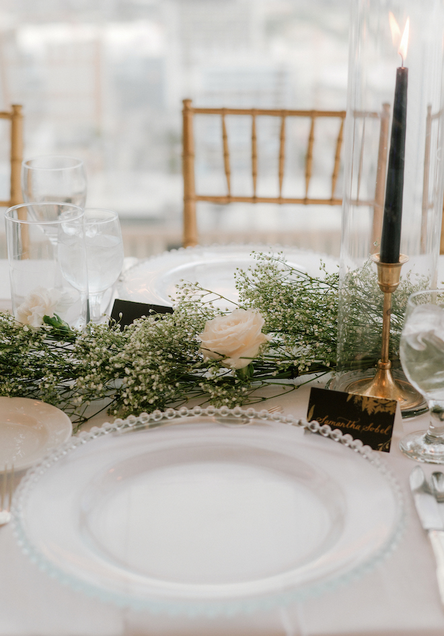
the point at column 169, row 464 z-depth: 91.7 cm.
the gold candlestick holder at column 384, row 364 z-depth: 102.6 cm.
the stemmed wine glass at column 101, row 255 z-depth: 115.7 cm.
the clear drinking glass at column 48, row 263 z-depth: 108.3 cm.
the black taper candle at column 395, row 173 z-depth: 96.9 cm.
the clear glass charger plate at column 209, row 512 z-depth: 86.3 cm.
